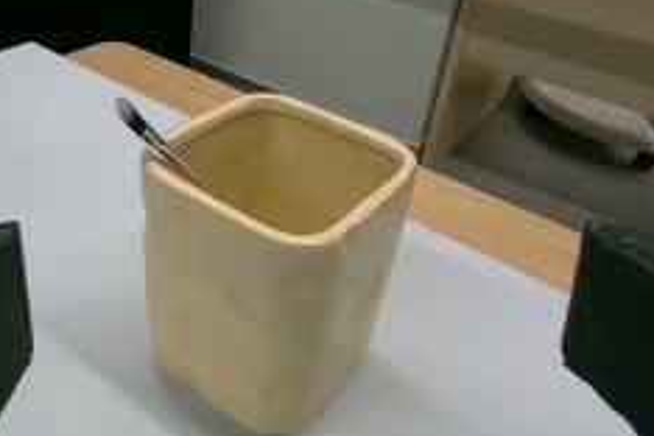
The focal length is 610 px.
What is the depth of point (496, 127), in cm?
179.7
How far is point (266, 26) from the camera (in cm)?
162.3
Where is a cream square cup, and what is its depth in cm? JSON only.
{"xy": [269, 255], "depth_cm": 18.6}
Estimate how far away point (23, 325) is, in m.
0.08
